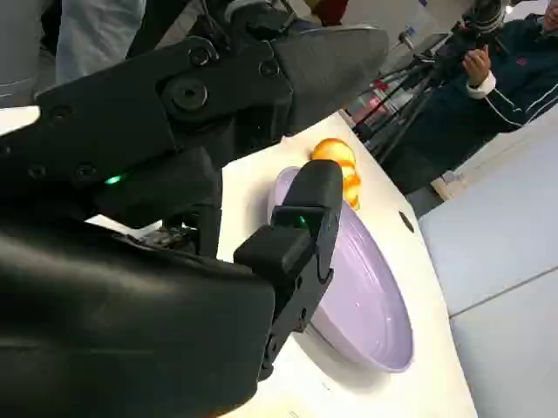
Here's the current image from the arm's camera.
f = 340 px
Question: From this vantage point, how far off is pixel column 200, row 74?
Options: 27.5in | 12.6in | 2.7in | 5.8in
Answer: 2.7in

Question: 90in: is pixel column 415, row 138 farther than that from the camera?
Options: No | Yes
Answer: No

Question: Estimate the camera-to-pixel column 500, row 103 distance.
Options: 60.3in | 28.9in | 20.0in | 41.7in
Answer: 41.7in

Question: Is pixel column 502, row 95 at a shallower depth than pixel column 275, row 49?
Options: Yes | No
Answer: No

